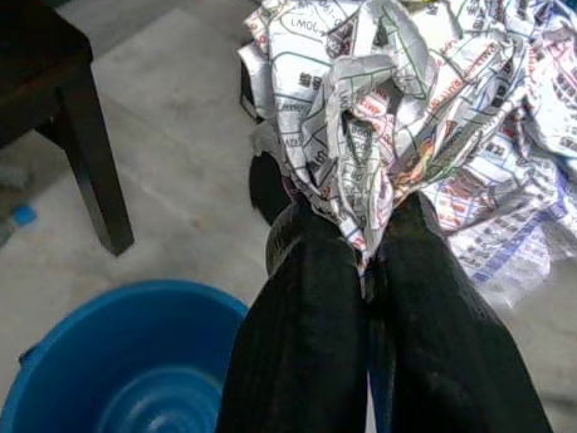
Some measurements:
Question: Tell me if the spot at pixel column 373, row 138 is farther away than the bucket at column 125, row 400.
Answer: No

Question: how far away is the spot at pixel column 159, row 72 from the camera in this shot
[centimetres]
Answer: Approx. 102.0 cm

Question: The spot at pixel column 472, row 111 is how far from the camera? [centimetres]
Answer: Approx. 9.6 cm

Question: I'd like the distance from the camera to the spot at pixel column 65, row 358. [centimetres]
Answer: Approx. 55.1 cm

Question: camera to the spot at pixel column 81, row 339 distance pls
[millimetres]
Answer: Approx. 555 mm

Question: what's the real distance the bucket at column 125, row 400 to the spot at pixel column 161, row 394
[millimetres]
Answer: Approx. 48 mm

